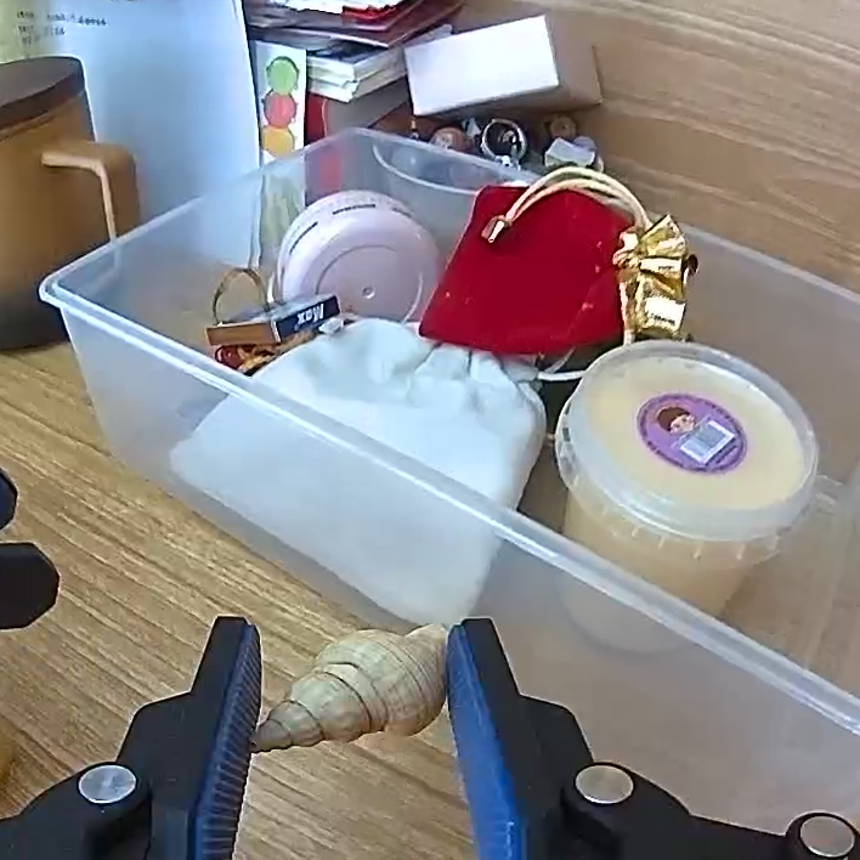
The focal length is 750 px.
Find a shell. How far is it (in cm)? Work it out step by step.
Location: (358, 689)
Opposite edges: (343, 636), (356, 740)
Size in the image = √((356 − 343)² + (740 − 636)²) = 105 px
True size ≈ 1.7 cm
Depth = focal length × true size / size in the image = 750 × 1.7 / 105 = 12.1 cm
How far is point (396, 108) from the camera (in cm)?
33.7
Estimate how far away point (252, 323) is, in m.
0.238
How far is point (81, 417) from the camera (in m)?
0.280
